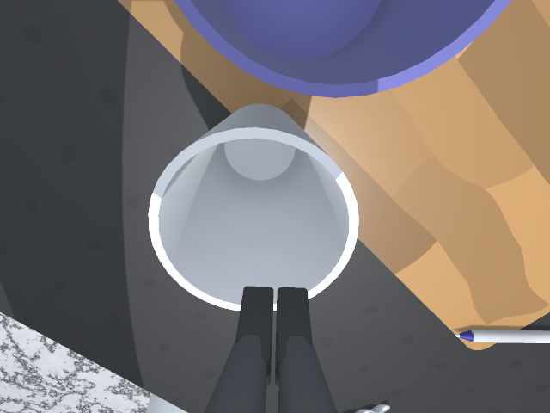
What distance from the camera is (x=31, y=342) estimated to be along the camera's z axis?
1421 mm

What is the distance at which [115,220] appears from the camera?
8.65 inches

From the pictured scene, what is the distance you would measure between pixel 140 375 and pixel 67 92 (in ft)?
0.716

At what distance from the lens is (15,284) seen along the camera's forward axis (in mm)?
239

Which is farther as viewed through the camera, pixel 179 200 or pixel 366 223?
pixel 366 223

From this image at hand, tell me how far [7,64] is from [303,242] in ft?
0.581

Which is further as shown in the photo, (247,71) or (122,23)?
(122,23)

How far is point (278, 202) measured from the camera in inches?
7.06

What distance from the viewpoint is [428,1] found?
4.42 inches

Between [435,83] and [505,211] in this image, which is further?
[505,211]

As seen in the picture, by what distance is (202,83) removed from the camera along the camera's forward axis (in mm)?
185

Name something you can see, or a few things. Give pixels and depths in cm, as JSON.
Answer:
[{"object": "cup", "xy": [253, 210], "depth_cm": 17.6}, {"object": "pen", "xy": [506, 335], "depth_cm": 25.9}]

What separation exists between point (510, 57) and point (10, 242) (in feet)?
1.028

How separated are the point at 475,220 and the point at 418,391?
0.164 m

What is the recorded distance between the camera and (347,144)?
201 mm

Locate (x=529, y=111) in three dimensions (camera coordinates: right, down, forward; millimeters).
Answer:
(142, -53, 195)

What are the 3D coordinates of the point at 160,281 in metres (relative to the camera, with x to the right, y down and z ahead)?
(-0.079, 0.052, 0.241)

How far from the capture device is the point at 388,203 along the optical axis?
218 millimetres
